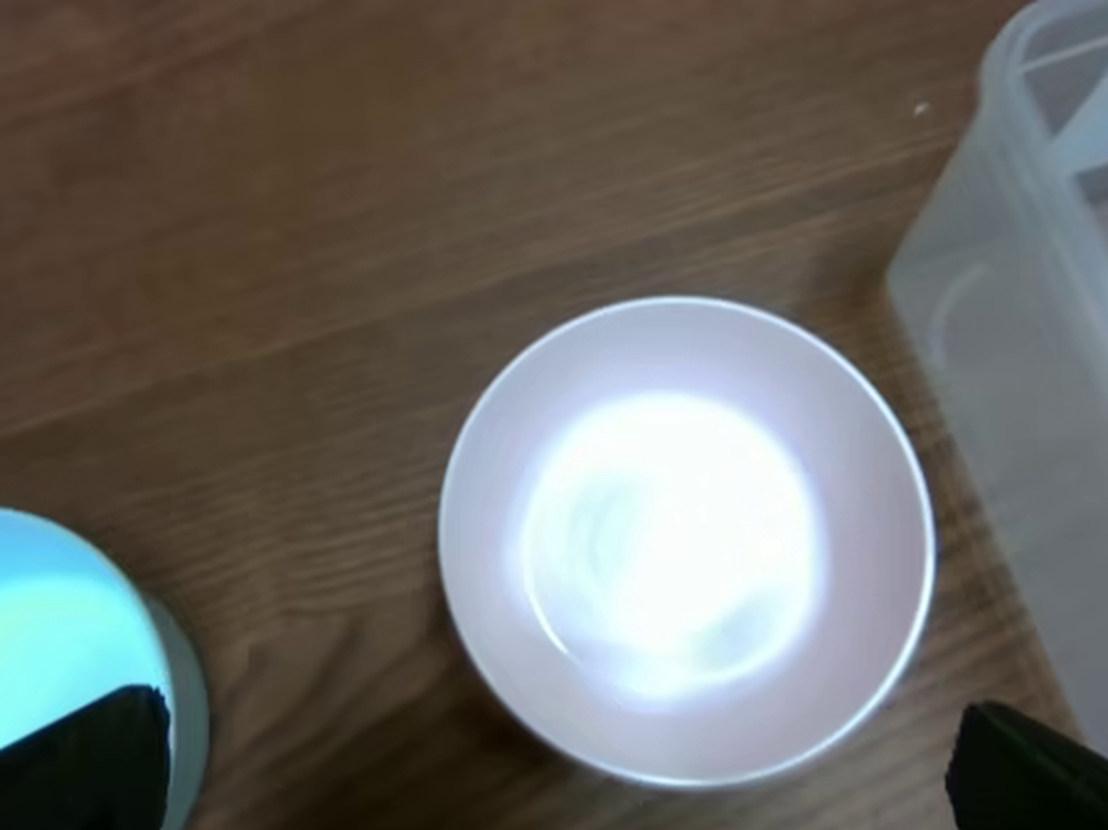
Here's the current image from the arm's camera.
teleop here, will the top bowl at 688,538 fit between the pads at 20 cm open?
Yes
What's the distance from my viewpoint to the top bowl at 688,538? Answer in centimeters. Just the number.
23.1
